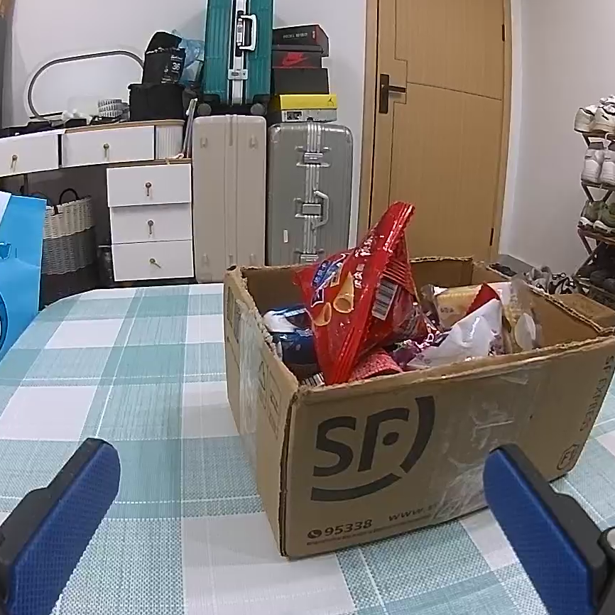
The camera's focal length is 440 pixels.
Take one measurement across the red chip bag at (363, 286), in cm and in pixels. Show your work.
Real span ≈ 7.1 cm
Edges: (340, 252), (400, 338)
Span in pixels = sqrt((400 - 340)^2 + (338 - 252)^2) = 105 px
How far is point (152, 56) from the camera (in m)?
1.971
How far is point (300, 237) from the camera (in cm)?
216.7
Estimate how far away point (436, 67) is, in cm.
252.1
